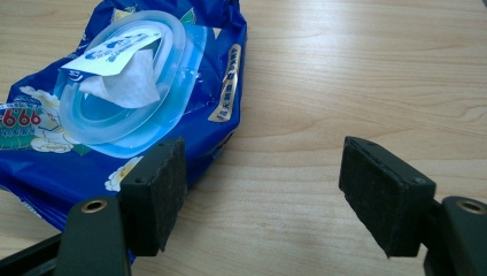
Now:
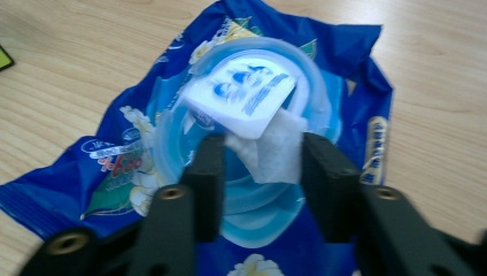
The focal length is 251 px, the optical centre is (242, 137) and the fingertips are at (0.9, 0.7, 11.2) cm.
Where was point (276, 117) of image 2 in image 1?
[132, 58]
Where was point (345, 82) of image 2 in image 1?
[211, 29]
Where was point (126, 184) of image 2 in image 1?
[27, 135]
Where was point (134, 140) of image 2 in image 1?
[29, 103]
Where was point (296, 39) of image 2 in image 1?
[177, 11]
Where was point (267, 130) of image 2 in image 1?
[125, 68]
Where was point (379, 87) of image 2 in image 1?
[237, 25]
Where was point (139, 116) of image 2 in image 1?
[44, 95]
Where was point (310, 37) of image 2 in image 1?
[188, 7]
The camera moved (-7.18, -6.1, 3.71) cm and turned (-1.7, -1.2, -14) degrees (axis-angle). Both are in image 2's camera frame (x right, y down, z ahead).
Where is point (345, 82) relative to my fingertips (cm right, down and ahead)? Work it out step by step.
Same point in image 1: (211, 29)
Lens distortion: small
Without the rotation = (211, 29) rotated by (1.7, 1.2, 14) degrees = (244, 17)
Shift in x = 244 - 345 = -101 px
Pixels from centre = 244 - 242 = 2 px
Depth = (focal length * move right - pixels from centre * move ahead) / shift = (251 * (-7.18) - 2 * 3.71) / (-101) = (-1802.18 - 7.42) / (-101) = -1809.6 / (-101) = 17.9 cm
Right of the camera = (x - centre x) * depth / focal length = (345 - 242) * 17.9 / 251 = 7.3 cm
Down from the camera = (y - centre y) * depth / focal length = (82 - 137) * 17.9 / 251 = -3.9 cm
Offset = (right, down, depth) - fingertips = (7.3, -3.9, 17.9) - (0.9, 0.7, 11.2) = (6.4, -4.6, 6.7) cm
Between the fingers? no
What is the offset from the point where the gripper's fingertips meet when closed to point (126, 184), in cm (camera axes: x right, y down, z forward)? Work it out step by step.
Same point in image 1: (27, 135)
Lens distortion: small
Without the rotation = (27, 135) rotated by (1.7, 1.2, 14) degrees = (43, 77)
Shift in y = 77 - 184 = -107 px
Pixels from centre = 77 - 137 = -60 px
Depth = (focal length * move down - pixels from centre * move ahead) / shift = (251 * (-6.1) - (-60) * 3.71) / (-107) = (-1531.1 - (-222.6)) / (-107) = -1308.5 / (-107) = 12.2 cm
Right of the camera = (x - centre x) * depth / focal length = (126 - 242) * 12.2 / 251 = -5.6 cm
Down from the camera = (y - centre y) * depth / focal length = (184 - 137) * 12.2 / 251 = 2.3 cm
Offset = (right, down, depth) - fingertips = (-5.6, 2.3, 12.2) - (0.9, 0.7, 11.2) = (-6.5, 1.6, 1.0) cm
Between the fingers? no
